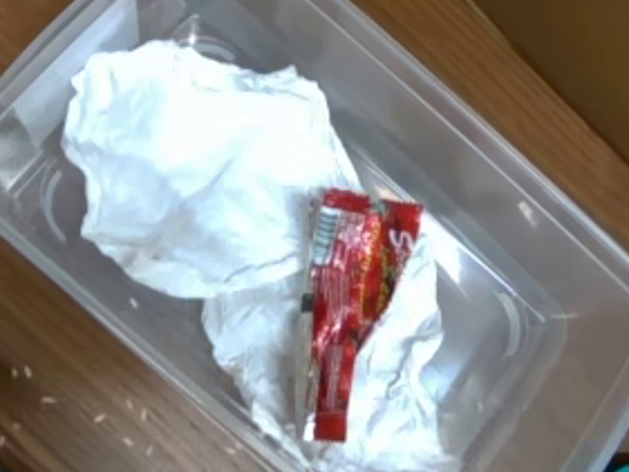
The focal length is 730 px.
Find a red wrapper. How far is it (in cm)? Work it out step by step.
Pixel: (368, 229)
Edges: (324, 439), (372, 200)
Size in the image = √((372 − 324)² + (439 − 200)²) = 244 px
Actual size ≈ 13.2 cm
Distance = focal length × actual size / size in the image = 730 × 13.2 / 244 = 39.5 cm
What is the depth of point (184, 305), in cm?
40.5
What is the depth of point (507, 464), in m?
0.428
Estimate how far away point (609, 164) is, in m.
0.495
